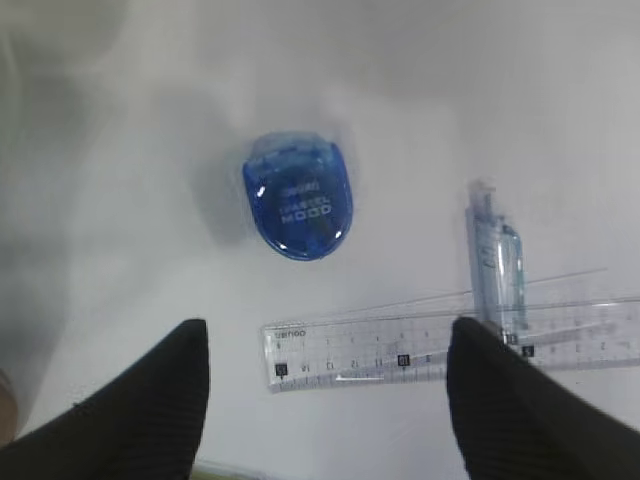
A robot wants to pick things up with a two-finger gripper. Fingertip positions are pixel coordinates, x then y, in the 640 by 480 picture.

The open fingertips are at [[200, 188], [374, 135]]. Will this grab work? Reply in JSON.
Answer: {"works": true}

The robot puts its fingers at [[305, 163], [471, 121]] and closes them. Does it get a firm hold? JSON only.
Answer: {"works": false, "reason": "finger_hits_object"}

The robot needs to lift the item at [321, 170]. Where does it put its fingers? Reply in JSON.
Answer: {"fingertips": [[230, 238], [371, 153]]}

